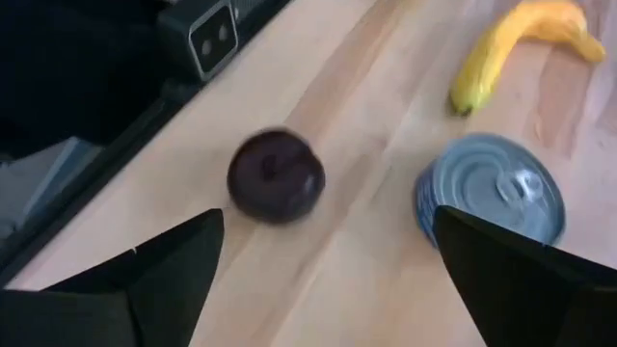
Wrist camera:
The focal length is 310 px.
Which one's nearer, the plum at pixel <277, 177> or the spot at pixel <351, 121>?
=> the plum at pixel <277, 177>
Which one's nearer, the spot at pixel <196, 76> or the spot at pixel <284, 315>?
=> the spot at pixel <284, 315>
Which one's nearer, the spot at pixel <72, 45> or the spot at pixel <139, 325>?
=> the spot at pixel <139, 325>
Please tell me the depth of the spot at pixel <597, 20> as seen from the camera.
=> 32.6 cm
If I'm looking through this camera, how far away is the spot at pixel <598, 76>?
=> 29.1 cm
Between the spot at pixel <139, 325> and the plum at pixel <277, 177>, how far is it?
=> 10.8 cm
